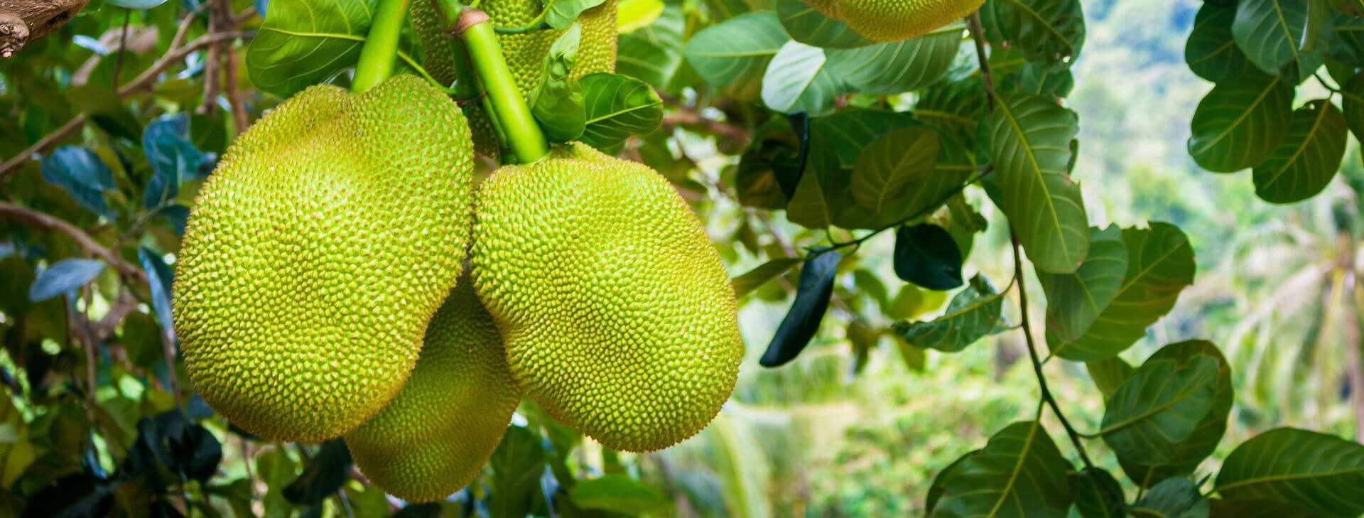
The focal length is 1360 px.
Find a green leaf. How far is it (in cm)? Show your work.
Position in the image: (1040, 180)
Edge pixels: (1018, 93), (1061, 273)
Span in pixels = sqrt((1061 - 1018)^2 + (273 - 93)^2) = 185 px
Physical span: about 16.5 cm
Depth = focal length * physical span / span in pixels = 1360 * 16.5 / 185 = 121.3 cm
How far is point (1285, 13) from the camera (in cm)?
118.7
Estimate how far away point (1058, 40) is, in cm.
124.5
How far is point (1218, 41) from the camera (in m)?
1.32
